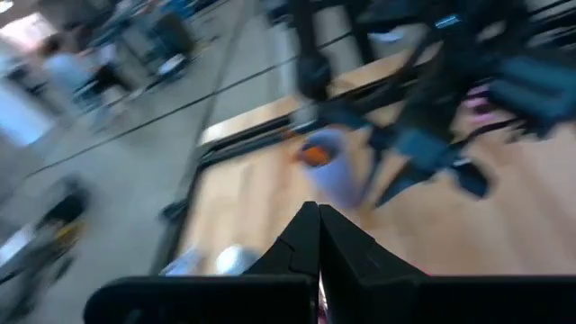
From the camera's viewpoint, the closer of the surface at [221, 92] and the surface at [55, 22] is the surface at [221, 92].
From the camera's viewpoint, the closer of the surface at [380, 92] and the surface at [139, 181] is the surface at [380, 92].
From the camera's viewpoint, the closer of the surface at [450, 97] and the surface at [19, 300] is the surface at [450, 97].
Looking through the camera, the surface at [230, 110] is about two hundred eighty-seven centimetres away.
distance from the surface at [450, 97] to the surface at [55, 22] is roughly five hundred nineteen centimetres
